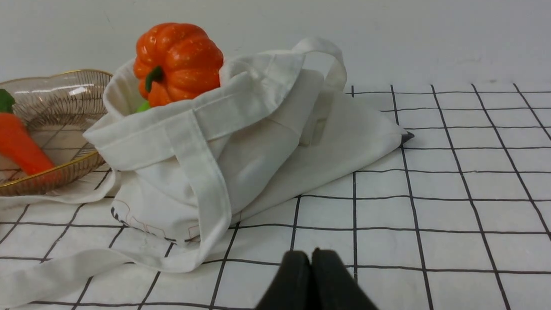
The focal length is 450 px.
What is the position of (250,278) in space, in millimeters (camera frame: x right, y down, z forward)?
(-17, 88, 322)

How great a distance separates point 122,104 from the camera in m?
0.43

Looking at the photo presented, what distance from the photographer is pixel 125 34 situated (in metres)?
0.60

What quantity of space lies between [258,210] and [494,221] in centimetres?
18.8

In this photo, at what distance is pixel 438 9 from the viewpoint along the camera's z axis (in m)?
0.54

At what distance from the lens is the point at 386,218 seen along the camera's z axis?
0.36 meters

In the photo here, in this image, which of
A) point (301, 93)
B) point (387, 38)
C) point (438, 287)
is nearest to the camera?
point (438, 287)

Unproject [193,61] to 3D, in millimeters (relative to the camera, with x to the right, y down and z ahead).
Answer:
(-66, -75, 370)

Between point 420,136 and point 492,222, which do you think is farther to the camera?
point 420,136

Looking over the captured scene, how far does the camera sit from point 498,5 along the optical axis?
53.2 centimetres

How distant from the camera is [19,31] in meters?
0.61

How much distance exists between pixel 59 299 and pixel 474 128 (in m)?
0.41

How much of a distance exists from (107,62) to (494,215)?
51.6 centimetres

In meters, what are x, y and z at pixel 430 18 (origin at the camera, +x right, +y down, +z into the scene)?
(0.187, -0.165, 0.550)

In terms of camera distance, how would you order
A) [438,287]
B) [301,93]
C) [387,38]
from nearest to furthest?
[438,287]
[301,93]
[387,38]

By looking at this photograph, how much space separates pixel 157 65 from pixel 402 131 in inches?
9.45

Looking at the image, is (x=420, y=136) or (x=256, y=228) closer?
(x=256, y=228)

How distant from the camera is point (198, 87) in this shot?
1.228 ft

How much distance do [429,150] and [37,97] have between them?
1.508ft

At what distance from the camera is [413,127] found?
19.20 inches

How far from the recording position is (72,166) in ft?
1.35

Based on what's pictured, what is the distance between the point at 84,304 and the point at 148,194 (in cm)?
8.9
